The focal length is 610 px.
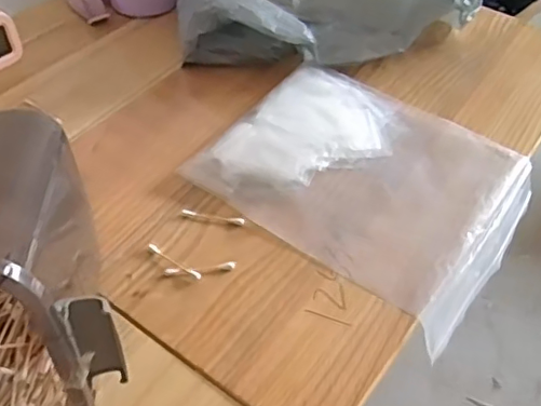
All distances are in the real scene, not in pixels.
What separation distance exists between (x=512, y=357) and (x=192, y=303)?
78.9 centimetres

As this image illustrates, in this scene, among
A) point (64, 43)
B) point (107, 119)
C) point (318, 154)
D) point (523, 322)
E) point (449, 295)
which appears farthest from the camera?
point (523, 322)

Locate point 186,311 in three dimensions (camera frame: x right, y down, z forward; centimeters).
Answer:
(-8.5, 10.9, 61.6)

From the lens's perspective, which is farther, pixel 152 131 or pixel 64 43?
pixel 64 43

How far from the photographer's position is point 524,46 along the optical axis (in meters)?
0.93

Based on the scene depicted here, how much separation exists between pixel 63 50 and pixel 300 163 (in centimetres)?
43.1

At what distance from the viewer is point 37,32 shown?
0.94 m

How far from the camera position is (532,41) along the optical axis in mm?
944

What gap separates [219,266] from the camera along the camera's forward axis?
651 mm

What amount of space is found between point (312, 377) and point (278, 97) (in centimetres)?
38.4

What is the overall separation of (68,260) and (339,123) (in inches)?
15.08

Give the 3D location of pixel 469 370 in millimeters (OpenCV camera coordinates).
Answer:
(378, 320, 1142)

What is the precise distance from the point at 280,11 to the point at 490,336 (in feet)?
2.50

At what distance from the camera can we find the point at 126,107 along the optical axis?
84.3 centimetres

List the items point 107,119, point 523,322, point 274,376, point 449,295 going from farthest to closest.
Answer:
point 523,322, point 107,119, point 449,295, point 274,376

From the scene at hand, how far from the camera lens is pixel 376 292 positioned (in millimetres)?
633

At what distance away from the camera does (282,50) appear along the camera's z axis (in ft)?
2.89

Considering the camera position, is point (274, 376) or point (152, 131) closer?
point (274, 376)

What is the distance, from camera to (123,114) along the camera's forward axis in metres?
0.83

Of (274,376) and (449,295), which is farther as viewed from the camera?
(449,295)

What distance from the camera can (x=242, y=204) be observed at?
699 mm

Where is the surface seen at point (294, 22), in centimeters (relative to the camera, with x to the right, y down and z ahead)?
(3.3, -24.8, 83.3)

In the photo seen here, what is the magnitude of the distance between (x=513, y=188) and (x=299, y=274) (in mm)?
309
